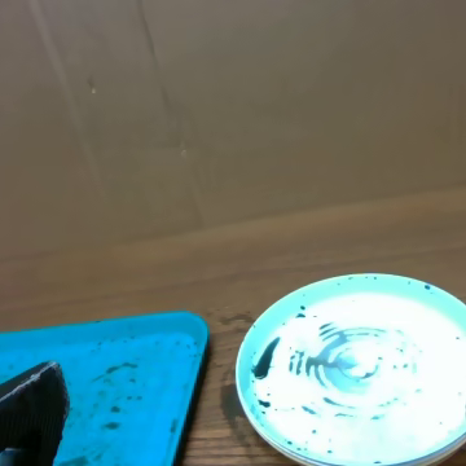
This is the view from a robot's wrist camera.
Is the white plate near (x=363, y=351) further left than the gripper is? no
Tell me whether the jaws would still fall short of the white plate near (x=363, y=351) once pushed 3 inches along their axis. yes
